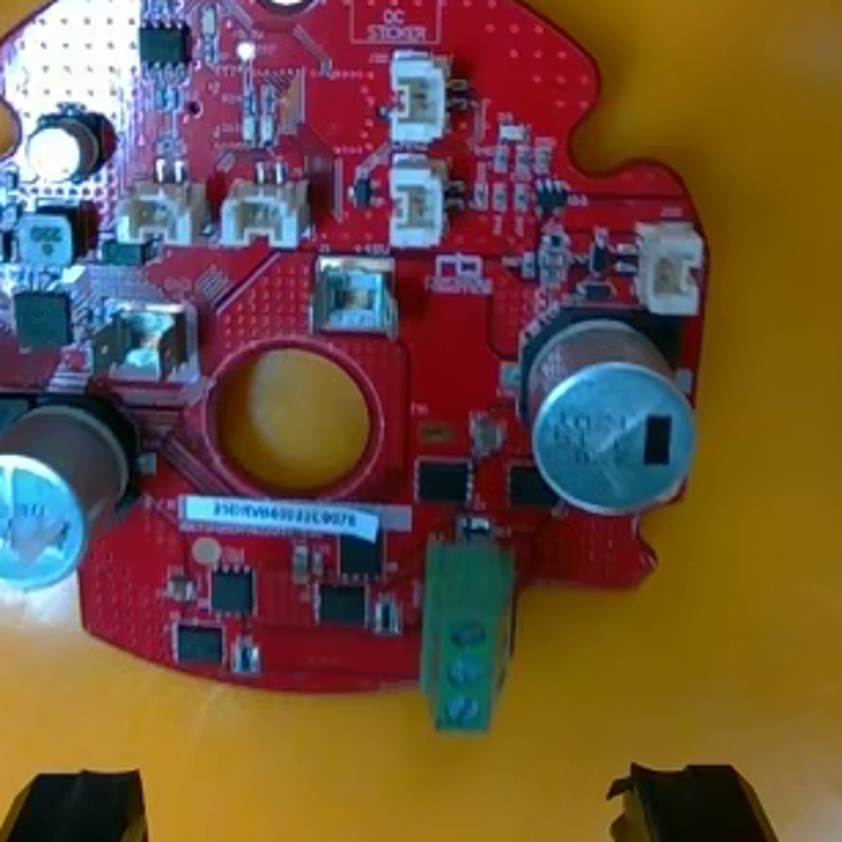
Q1. Give the depth of the red circuit board relative to the camera. Round it.
A1. 5in

Q2. Camera distance of the green connector? Round it.
A2. 5in

